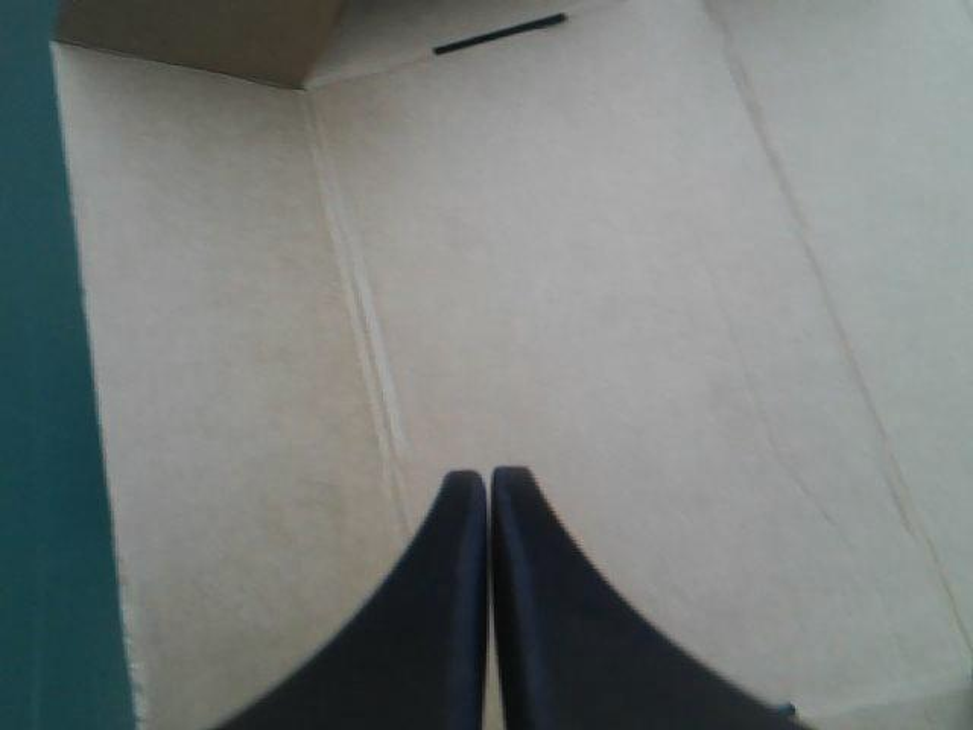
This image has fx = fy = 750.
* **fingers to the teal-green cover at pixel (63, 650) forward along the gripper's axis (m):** 0.12
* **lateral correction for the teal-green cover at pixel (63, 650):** left
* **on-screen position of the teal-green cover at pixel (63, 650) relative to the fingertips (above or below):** below
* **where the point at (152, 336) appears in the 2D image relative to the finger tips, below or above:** above
